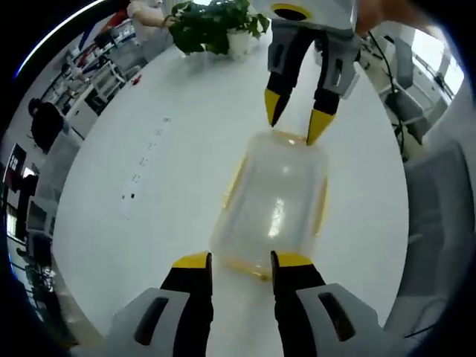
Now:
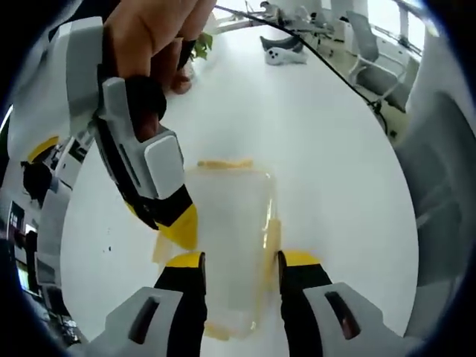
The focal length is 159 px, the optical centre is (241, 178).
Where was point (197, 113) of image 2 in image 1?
[249, 87]
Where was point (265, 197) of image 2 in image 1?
[307, 172]
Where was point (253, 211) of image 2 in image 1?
[297, 181]
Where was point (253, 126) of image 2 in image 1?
[302, 113]
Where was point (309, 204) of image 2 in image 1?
[338, 186]
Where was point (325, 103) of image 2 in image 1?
[360, 113]
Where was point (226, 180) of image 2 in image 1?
[276, 151]
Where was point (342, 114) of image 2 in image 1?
[371, 127]
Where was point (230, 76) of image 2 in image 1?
hidden
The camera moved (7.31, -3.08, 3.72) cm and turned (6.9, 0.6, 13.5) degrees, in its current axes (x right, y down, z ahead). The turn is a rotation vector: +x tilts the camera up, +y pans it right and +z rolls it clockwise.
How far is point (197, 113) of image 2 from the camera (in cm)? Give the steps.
Same point in image 1: (249, 87)
Lens distortion: too large to triangulate
Estimated depth ~ 35.2 cm
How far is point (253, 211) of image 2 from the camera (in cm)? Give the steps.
Same point in image 1: (297, 181)
Lens distortion: small
Corrected for the turn = (297, 181) rotated by (-6.9, -0.6, -13.5) degrees = (297, 187)
Parallax in x = 297 - 253 = 44 px
Pixels from centre = 297 - 241 = 56 px
Depth = (focal length * move right - pixels from centre * move ahead) / parallax = (159 * 7.31 - 56 * 3.72) / 44 = (1162.29 - 208.32) / 44 = 953.97 / 44 = 21.7 cm
